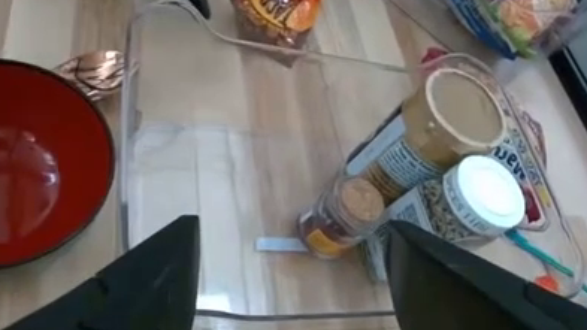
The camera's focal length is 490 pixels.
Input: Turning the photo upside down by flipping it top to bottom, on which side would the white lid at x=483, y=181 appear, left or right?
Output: right
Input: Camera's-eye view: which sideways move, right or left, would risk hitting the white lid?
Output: right
